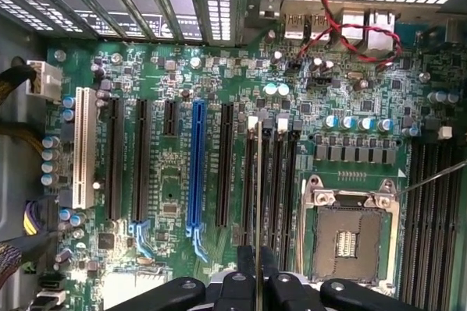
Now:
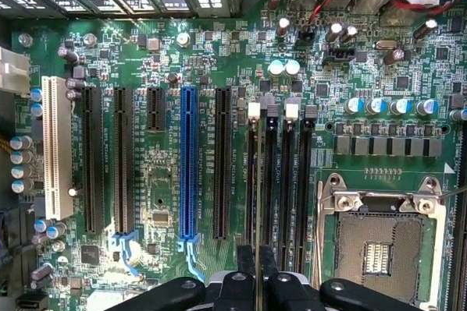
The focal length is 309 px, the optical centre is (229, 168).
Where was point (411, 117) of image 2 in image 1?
[374, 132]
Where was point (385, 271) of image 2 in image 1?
[353, 255]
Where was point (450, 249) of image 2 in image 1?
[403, 237]
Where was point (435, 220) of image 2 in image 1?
[391, 213]
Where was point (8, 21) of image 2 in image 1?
[45, 39]
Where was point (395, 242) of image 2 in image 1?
[361, 231]
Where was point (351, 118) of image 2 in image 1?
[328, 132]
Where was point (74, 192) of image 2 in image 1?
[98, 186]
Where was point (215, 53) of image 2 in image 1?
[221, 75]
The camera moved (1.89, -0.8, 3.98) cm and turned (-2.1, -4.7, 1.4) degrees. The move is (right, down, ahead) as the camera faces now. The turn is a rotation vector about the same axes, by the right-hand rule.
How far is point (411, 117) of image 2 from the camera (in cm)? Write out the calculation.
Match in image 1: (374, 132)
Lens distortion: small
Corrected for the turn = (374, 132) rotated by (2.1, 4.7, -1.4) degrees = (406, 115)
Shift in x = 406 - 411 = -5 px, too small to triangulate
Depth ≈ 17.8 cm
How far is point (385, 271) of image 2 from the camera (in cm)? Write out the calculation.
Match in image 1: (353, 255)
Lens distortion: small
Corrected for the turn = (353, 255) rotated by (2.1, 4.7, -1.4) degrees = (384, 242)
Shift in y = 242 - 271 = -29 px
Pixels from centre = 242 - 168 = 74 px
Depth = (focal length · move down - pixels from centre · move ahead) / shift = (309 · (-0.8) - 74 · 3.98) / (-29) = (-247.2 - 294.52) / (-29) = -541.72 / (-29) = 18.7 cm
